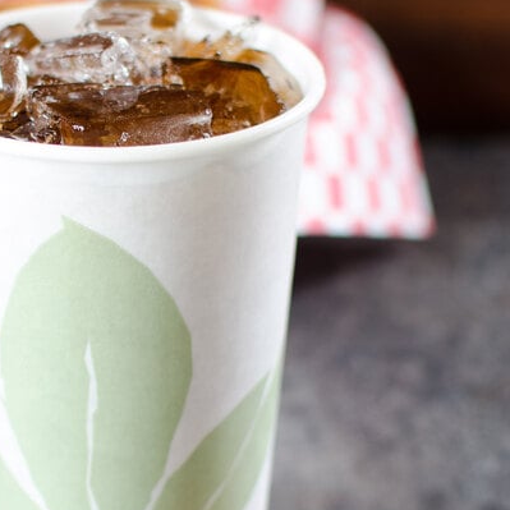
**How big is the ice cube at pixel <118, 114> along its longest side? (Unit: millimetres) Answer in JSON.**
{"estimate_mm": 37}

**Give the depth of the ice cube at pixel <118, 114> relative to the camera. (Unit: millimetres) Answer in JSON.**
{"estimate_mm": 351}

